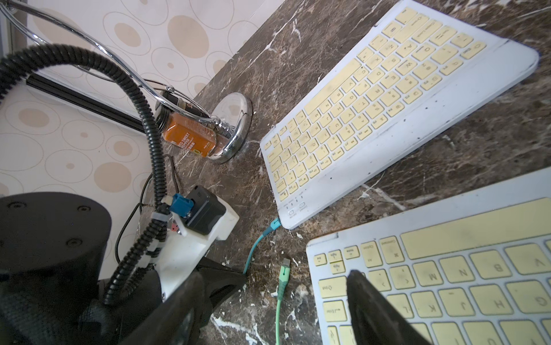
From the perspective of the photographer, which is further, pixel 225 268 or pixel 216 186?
pixel 216 186

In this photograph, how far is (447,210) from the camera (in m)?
0.142

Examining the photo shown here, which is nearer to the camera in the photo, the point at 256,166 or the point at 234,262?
the point at 234,262

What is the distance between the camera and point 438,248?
0.455ft

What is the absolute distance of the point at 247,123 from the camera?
359 mm

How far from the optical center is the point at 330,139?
228 mm

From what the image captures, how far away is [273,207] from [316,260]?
0.091 m

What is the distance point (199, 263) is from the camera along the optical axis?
0.215 metres

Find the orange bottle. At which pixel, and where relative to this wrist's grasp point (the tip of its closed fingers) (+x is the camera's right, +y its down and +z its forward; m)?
(190, 139), offset (-0.153, -0.104, 0.255)

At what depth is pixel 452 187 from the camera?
147mm

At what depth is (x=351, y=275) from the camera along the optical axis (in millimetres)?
94

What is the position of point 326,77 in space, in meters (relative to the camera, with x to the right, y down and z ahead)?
(0.072, -0.119, 0.263)

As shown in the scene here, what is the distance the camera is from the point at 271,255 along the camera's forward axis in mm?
243

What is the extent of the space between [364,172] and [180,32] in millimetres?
586

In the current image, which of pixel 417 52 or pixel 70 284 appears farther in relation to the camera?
pixel 417 52

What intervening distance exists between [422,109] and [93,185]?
0.876 meters

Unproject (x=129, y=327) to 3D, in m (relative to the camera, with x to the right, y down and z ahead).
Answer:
(-0.113, 0.113, 0.150)

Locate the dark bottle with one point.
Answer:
(175, 100)

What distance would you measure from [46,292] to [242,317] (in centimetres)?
20.1
